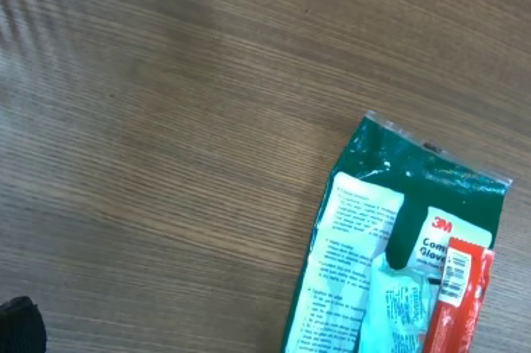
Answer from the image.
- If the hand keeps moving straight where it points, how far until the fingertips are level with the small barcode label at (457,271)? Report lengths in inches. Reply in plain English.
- Looks like 6.0 inches.
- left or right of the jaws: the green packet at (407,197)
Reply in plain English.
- Hmm, right.
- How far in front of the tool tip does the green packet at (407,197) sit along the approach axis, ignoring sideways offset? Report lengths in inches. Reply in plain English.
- 7.9 inches along the approach axis.
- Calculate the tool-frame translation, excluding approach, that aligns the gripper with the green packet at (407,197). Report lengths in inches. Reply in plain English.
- It's 2.9 inches to the right and 3.5 inches down in the gripper's frame.
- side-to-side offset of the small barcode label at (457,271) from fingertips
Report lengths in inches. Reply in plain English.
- Approximately 3.8 inches to the right.
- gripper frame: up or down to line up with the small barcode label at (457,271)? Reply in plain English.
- It's down.
